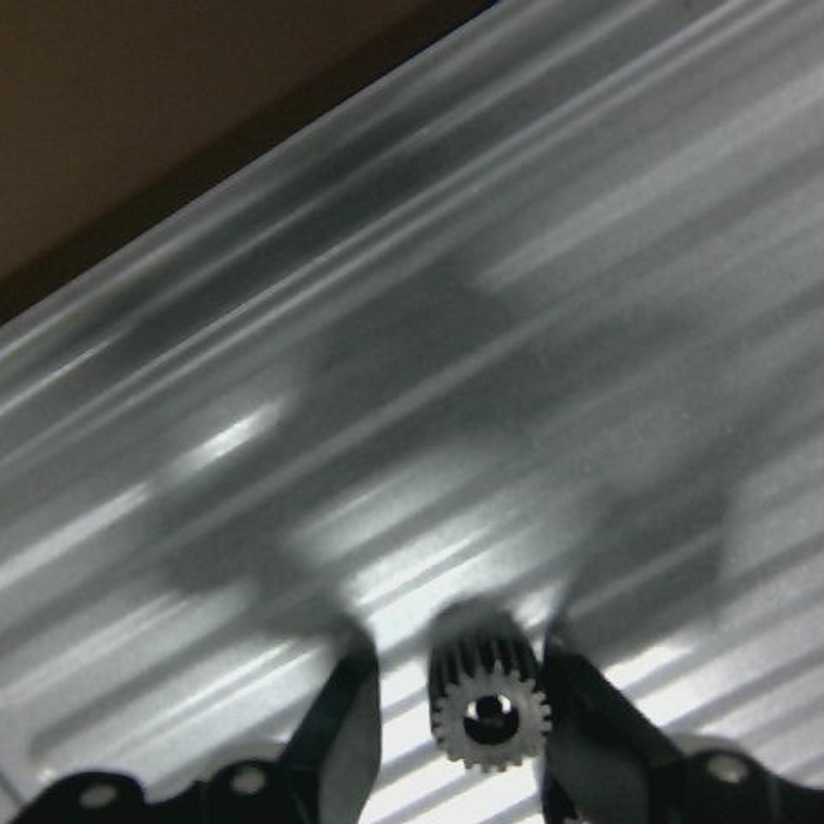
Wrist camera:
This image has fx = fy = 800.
the small black toothed gear max extent (m): 0.030
estimated width of the small black toothed gear (m): 0.020
